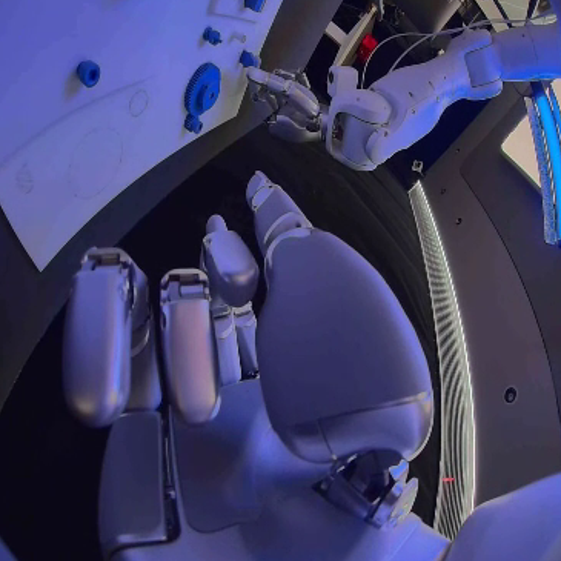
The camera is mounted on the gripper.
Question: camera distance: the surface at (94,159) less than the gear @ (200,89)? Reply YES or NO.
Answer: YES

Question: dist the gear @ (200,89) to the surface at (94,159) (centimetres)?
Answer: Roughly 14.1 centimetres in a straight line.

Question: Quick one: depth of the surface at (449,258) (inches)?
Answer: Estimated at 61.7 inches.

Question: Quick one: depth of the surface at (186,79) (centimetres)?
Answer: Somewhere near 17.6 centimetres.

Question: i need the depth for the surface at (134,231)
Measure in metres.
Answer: 0.278 metres from the camera.

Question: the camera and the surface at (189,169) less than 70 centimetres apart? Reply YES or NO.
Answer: YES

